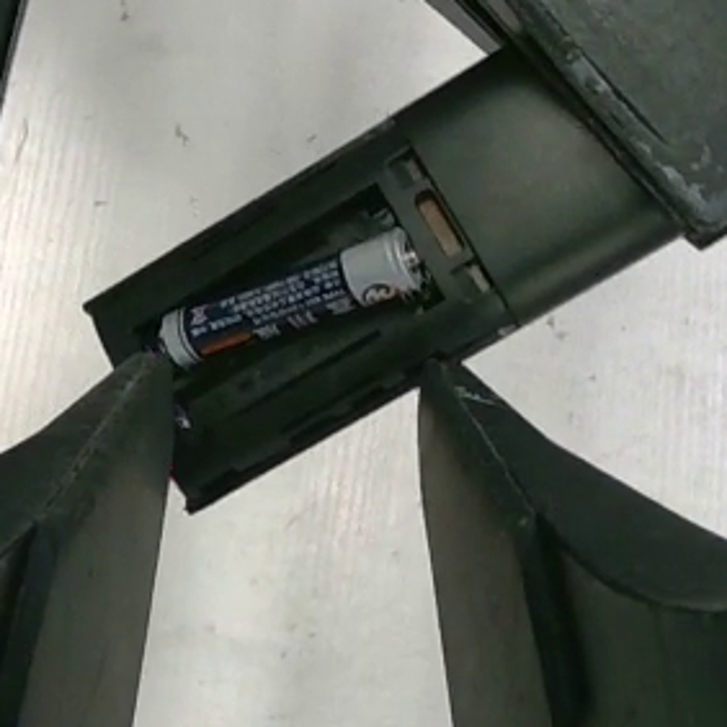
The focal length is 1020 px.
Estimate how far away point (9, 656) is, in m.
0.073
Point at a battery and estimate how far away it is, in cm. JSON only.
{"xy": [372, 274], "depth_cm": 15.7}
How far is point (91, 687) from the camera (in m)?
0.100
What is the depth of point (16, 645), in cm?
7.5
